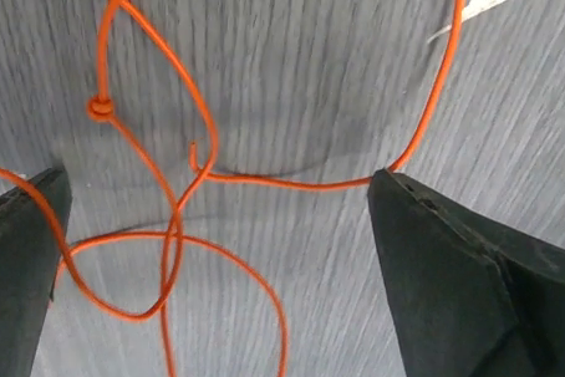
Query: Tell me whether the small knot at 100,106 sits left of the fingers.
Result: Yes.
